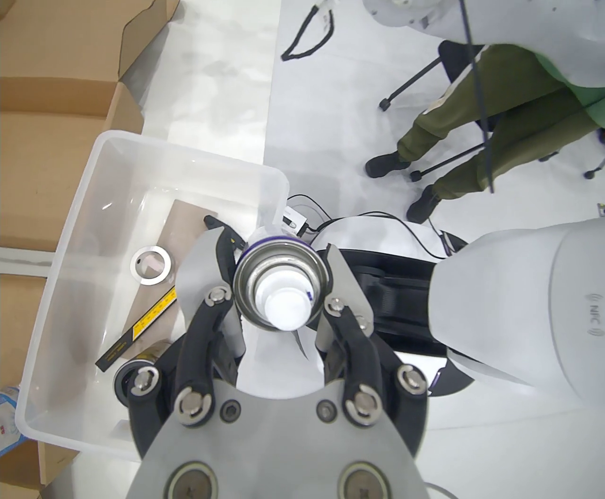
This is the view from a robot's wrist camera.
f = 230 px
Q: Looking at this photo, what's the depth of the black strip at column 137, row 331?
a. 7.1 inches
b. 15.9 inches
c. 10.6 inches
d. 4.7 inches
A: c
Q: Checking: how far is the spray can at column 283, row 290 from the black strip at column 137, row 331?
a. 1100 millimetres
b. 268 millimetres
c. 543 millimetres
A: b
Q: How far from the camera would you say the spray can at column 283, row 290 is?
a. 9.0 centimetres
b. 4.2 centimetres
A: a
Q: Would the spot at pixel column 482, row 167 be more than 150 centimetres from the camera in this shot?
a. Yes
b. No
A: b
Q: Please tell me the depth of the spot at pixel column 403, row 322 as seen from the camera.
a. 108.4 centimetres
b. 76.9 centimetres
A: b
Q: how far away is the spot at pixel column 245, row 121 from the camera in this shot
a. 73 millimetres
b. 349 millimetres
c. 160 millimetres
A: b
